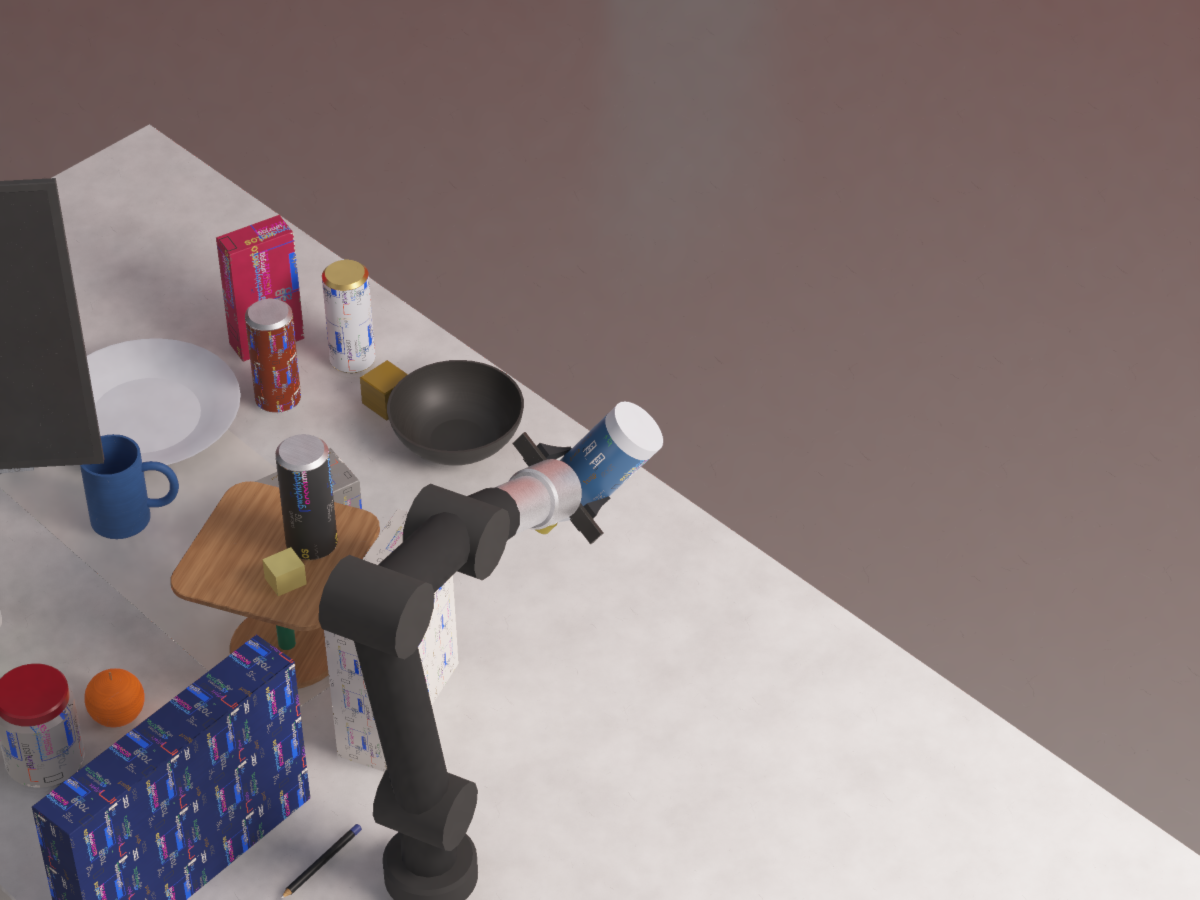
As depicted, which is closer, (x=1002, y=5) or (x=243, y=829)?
(x=243, y=829)

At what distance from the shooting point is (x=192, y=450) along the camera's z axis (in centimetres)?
333.0

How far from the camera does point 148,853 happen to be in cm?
280.8

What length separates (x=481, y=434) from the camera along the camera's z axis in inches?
132.58

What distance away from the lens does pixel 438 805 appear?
2796mm

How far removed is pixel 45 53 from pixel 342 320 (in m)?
1.90

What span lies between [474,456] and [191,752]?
0.62 meters

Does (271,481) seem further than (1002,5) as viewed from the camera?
No

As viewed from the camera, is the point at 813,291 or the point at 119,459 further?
the point at 813,291

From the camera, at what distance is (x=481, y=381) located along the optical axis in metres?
3.39

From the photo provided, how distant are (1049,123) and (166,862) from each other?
2.56 meters

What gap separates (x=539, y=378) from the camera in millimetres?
4479

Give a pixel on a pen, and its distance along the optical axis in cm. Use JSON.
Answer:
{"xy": [322, 860], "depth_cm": 292.2}

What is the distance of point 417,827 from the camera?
2.81m

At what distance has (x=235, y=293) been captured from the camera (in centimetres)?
339.4

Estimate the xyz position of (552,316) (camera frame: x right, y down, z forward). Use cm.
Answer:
(-7.3, -20.6, 458.2)

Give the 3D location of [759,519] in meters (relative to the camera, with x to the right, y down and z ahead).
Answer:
(0.228, 0.099, 4.257)

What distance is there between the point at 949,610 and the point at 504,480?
1016mm
